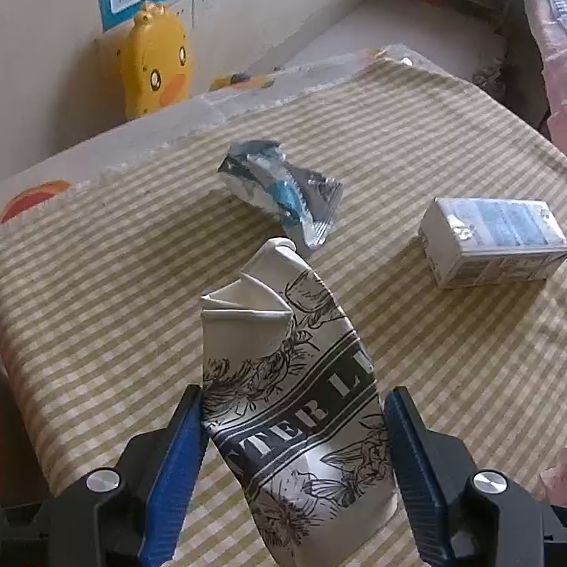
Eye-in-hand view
[request] in the frame, does the white crumpled carton at (297,417) sit left or right of the milk carton at (495,241)?
[reply] left
[request] Would carrying the milk carton at (495,241) to the white crumpled carton at (297,417) move it farther from the camera or closer to the camera?
[reply] closer
[request] From what you can see, is the white crumpled carton at (297,417) too wide to fit between fingers opened to 0.08 metres?
[reply] No
